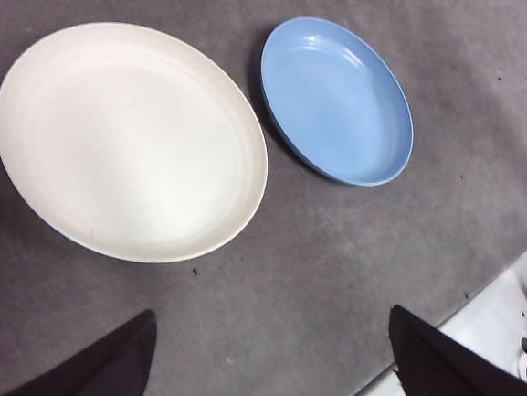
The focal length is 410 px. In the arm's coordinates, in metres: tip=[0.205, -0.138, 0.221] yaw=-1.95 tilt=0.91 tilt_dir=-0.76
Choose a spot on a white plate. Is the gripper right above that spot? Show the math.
White plate: pixel (129, 137)
Going straight down, the gripper lands at: (147, 382)
Error right in the image: about -0.042 m
Error up in the image: about 0.181 m
Image right, in the arm's axes = (cos(yaw), sin(yaw)) = (cos(-1.95), sin(-1.95)) = (-0.370, -0.929)
Image up, in the arm's axes = (-sin(yaw), cos(yaw)) = (0.929, -0.370)
Move = error right * image right + error up * image up = -0.042 * (-0.370, -0.929) + 0.181 * (0.929, -0.370) = (0.184, -0.028) m
Target = tip + move = (0.205, -0.138) + (0.184, -0.028) = (0.389, -0.166) m
Distance to move = sqrt(0.184^2 + (-0.028)^2) = 0.186 m
Lined up (within 0.02 m)? 0.186 >= 0.02, so no
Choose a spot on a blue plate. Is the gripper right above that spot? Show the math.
Blue plate: pixel (338, 96)
Going straight down, the gripper lands at: (147, 382)
Error right in the image: about 0.170 m
Error up in the image: about 0.312 m
Image right, in the arm's axes = (cos(yaw), sin(yaw)) = (cos(-1.95), sin(-1.95)) = (-0.370, -0.929)
Image up, in the arm's axes = (-sin(yaw), cos(yaw)) = (0.929, -0.370)
Move = error right * image right + error up * image up = 0.170 * (-0.370, -0.929) + 0.312 * (0.929, -0.370) = (0.227, -0.273) m
Target = tip + move = (0.205, -0.138) + (0.227, -0.273) = (0.432, -0.411) m
Distance to move = sqrt(0.227^2 + (-0.273)^2) = 0.355 m
Lined up (within 0.02 m)? 0.355 >= 0.02, so no
